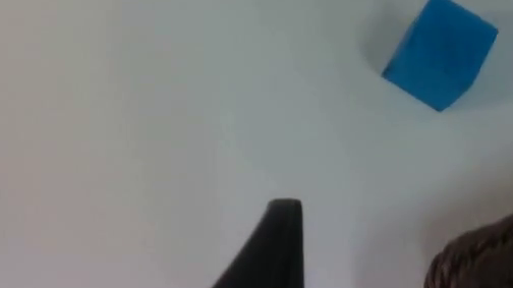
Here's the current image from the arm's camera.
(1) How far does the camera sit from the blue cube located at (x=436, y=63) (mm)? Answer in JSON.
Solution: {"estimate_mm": 396}
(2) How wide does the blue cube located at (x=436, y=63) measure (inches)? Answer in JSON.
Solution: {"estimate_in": 2.0}
